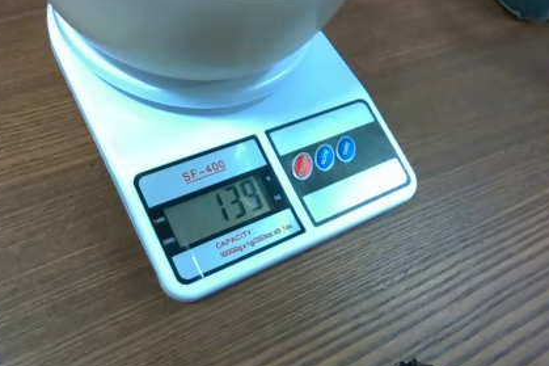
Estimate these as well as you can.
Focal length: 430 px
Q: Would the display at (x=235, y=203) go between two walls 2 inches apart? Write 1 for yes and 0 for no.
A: 1
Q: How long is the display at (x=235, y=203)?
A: 1.9 inches
